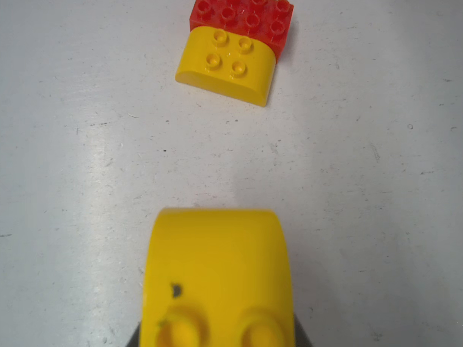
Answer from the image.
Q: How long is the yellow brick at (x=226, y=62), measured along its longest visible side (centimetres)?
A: I'd put the yellow brick at (x=226, y=62) at 5.9cm.
